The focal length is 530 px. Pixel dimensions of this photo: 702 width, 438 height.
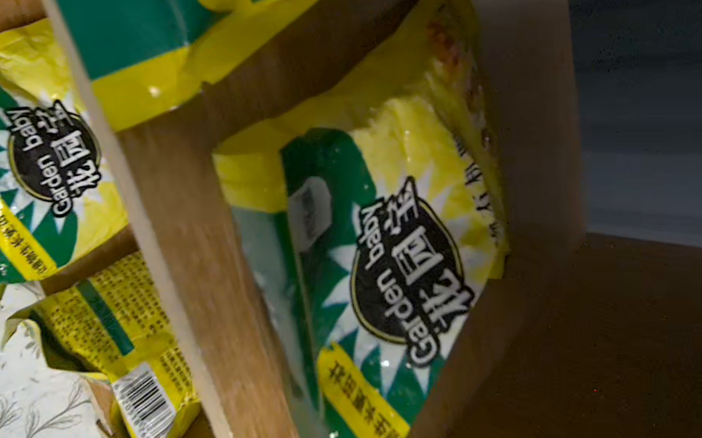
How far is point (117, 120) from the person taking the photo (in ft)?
0.34

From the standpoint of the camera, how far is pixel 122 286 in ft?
0.81

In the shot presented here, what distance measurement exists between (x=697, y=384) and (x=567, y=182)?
0.12 metres

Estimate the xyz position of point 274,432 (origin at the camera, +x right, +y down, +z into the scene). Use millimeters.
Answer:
(-24, 59, 162)

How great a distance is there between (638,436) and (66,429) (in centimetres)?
27.5

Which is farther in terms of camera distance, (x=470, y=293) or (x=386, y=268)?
(x=470, y=293)

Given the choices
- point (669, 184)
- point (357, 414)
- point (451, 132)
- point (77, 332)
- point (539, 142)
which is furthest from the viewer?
point (669, 184)

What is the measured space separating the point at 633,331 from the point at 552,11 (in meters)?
0.16

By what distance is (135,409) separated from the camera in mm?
227

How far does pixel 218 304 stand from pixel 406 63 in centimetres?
8.2

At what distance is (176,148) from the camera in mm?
125

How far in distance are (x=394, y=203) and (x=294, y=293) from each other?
0.130 ft

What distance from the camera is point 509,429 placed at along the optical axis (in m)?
0.24

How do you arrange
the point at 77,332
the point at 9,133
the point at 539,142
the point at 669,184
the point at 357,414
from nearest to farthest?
the point at 357,414 → the point at 9,133 → the point at 77,332 → the point at 539,142 → the point at 669,184

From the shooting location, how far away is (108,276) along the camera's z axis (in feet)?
0.82

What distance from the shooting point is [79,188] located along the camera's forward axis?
0.22 meters

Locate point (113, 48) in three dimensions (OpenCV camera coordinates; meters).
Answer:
(-0.048, -0.032, 0.101)

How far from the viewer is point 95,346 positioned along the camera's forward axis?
228 millimetres

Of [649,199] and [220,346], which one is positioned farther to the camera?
[649,199]

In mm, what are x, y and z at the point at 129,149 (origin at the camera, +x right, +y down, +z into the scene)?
(-51, -15, 116)

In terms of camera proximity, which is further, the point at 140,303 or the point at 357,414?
the point at 140,303

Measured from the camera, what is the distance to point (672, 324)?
26.7 cm
